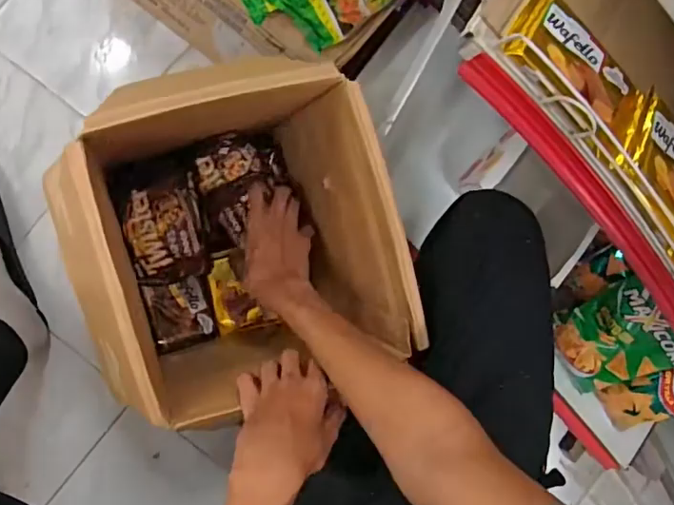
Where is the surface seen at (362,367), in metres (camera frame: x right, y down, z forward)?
(0.022, 0.095, 0.487)

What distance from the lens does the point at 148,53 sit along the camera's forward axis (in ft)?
2.94

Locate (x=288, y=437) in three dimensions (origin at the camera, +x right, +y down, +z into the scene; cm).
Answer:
(-3.6, 14.6, 45.0)

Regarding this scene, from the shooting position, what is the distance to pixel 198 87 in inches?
20.23

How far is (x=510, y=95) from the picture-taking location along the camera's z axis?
0.48m

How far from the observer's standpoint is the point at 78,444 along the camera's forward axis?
0.85 m

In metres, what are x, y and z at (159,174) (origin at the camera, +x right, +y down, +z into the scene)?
(-0.222, -0.105, 0.724)

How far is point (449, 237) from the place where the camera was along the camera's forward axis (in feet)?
2.14

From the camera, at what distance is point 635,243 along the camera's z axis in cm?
53.7

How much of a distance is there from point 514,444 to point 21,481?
77.1 cm

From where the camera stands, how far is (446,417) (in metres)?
0.41

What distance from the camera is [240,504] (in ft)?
1.32

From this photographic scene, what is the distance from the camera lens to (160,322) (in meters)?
0.81
